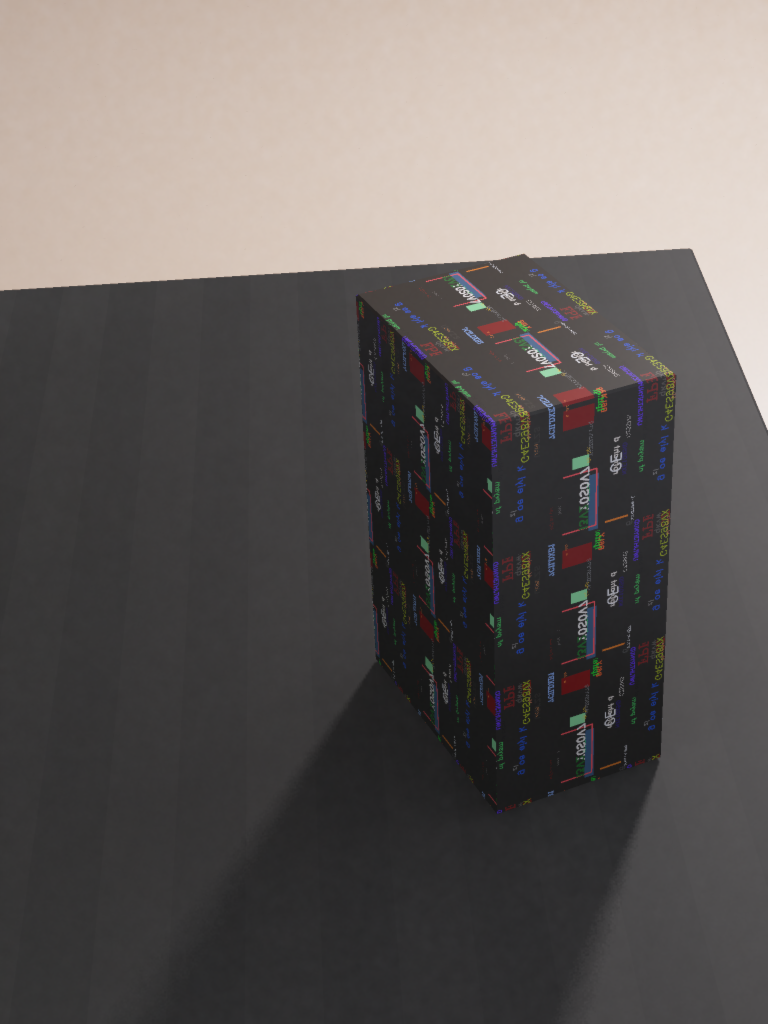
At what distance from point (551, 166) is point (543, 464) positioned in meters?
2.113

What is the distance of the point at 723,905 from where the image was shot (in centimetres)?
67.1

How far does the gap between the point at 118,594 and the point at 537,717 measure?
0.716 feet

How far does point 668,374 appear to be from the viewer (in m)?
0.648

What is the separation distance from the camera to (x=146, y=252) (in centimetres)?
253.0

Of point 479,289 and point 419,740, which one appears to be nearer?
point 479,289

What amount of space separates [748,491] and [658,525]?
0.217 metres

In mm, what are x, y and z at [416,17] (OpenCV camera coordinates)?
(52, -789, 3220)

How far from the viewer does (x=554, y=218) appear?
8.409 feet

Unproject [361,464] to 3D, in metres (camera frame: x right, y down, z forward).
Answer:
(-0.010, -0.022, 0.917)

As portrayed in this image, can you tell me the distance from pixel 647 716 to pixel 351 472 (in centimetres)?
23.7

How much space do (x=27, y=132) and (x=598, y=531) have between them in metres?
2.353

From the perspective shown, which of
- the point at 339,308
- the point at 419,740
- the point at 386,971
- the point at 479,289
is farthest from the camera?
the point at 339,308

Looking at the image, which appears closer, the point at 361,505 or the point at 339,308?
the point at 361,505

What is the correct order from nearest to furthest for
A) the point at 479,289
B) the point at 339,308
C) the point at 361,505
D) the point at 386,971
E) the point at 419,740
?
the point at 386,971 → the point at 479,289 → the point at 419,740 → the point at 361,505 → the point at 339,308

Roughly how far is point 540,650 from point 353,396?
31.2 cm

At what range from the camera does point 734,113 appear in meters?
2.830

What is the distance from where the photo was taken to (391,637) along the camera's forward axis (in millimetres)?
768

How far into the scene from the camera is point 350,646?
0.801m

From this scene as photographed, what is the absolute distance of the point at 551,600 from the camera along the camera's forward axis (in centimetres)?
67.4

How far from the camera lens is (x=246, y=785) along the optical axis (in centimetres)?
73.3

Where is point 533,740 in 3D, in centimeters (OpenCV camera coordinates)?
(5.2, 7.9, 70.2)

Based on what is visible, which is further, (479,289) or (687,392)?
(687,392)
